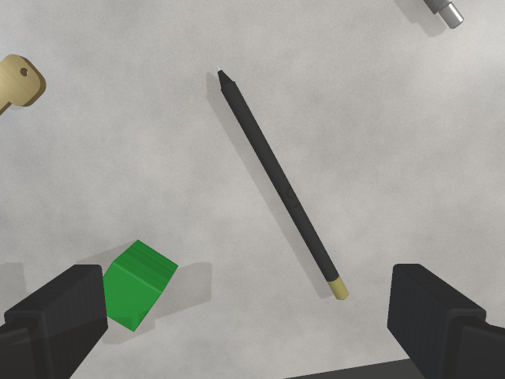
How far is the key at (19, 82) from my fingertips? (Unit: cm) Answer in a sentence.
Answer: Measured from the fingertips, the key at (19, 82) is 15.1 cm away.
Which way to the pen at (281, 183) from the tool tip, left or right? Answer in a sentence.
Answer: For alignment with the pen at (281, 183), the direction of travel is right.
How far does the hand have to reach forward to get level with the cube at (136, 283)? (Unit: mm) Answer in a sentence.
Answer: The forward offset of the cube at (136, 283) from the gripper's fingertips along the tool axis is 36 mm.
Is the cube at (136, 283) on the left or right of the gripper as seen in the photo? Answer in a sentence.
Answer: With respect to the fingers, the cube at (136, 283) is located on the left.
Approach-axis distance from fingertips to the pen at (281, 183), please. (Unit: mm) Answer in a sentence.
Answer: Counting only the direction the gripper points, the pen at (281, 183) is ahead of the jaw tips by 52 mm.
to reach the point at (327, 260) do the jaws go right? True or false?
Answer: true
